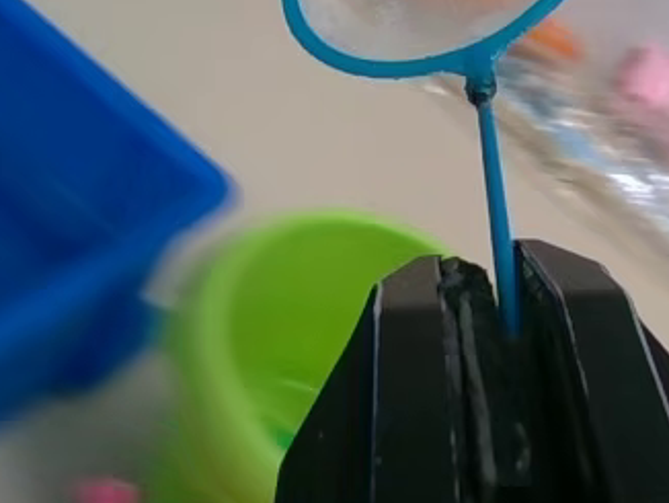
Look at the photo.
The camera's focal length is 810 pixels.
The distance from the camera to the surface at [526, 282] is 7.8cm.
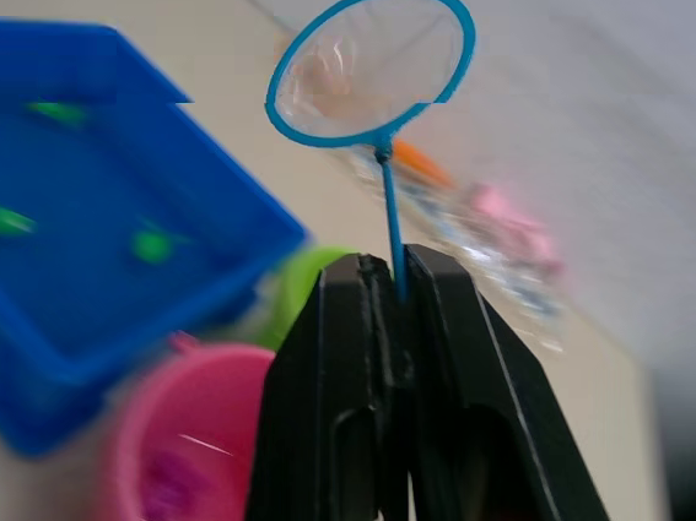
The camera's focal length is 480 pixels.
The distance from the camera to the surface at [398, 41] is 16.8cm.
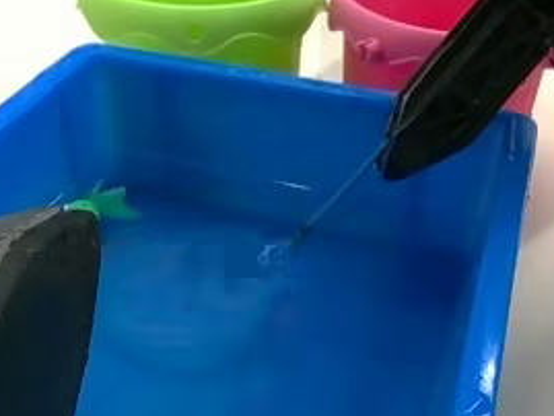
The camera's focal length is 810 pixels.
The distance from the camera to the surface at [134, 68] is 34.4cm.
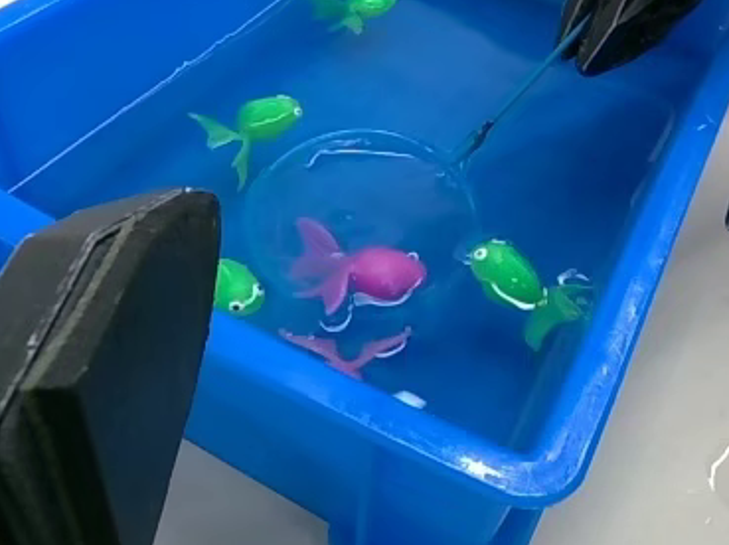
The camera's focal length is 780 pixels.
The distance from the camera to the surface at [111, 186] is 27.3cm.
